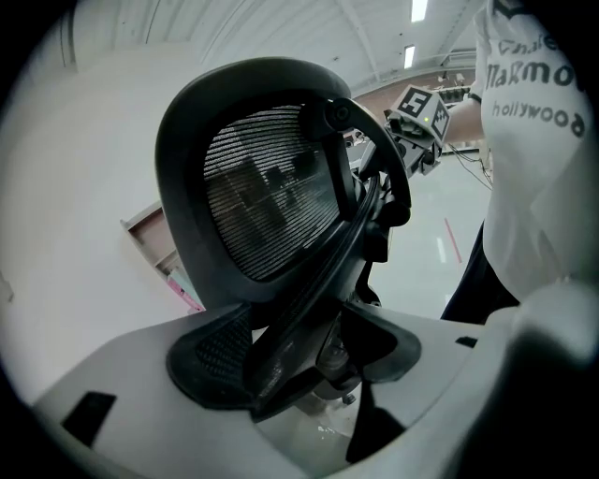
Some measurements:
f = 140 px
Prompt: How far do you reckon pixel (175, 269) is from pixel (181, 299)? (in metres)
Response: ~0.161 metres

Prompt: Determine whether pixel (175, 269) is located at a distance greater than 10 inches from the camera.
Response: yes

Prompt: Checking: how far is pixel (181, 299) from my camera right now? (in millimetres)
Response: ~576 millimetres

